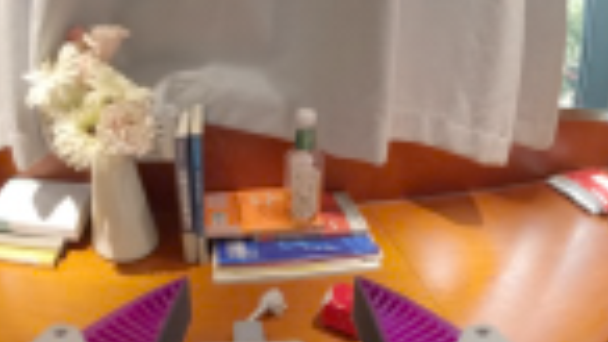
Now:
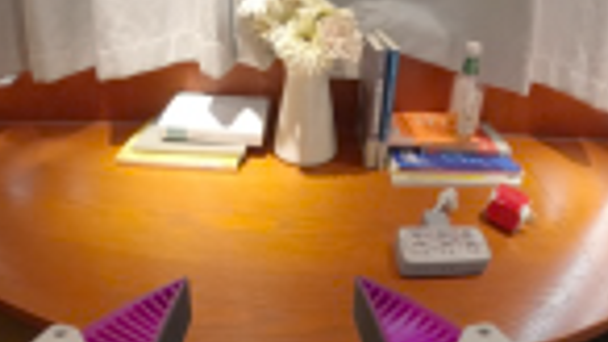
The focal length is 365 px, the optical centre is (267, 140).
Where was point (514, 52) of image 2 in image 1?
[362, 115]
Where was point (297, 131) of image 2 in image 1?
[106, 226]
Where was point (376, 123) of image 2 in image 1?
[187, 215]
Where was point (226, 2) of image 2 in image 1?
[23, 89]
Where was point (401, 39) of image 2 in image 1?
[225, 112]
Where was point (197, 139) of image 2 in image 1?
[20, 232]
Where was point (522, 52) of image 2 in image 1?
[372, 114]
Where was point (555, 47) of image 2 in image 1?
[428, 98]
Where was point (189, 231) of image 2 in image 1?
[3, 334]
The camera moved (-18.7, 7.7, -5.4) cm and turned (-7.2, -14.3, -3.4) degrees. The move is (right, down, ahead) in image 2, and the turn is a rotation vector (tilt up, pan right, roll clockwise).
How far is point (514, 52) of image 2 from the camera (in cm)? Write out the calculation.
In image 1: (362, 115)
Lens distortion: too large to triangulate
Depth ≈ 59.9 cm
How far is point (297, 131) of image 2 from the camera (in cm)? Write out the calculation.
In image 1: (106, 226)
Lens distortion: too large to triangulate
Depth ≈ 69.8 cm
